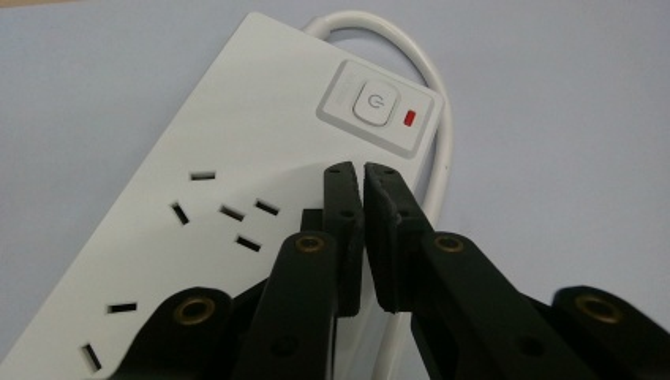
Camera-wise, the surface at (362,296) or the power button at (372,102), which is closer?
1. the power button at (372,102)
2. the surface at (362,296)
2.
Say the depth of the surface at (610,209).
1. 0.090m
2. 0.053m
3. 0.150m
3.
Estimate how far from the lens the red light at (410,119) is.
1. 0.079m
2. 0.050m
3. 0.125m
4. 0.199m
3.
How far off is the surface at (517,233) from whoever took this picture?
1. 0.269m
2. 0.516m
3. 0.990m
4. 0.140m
4.
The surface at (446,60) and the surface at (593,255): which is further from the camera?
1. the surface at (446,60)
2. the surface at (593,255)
1.
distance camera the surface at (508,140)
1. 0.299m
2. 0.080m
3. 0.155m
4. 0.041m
3.
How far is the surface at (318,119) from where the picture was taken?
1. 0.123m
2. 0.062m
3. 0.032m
1.
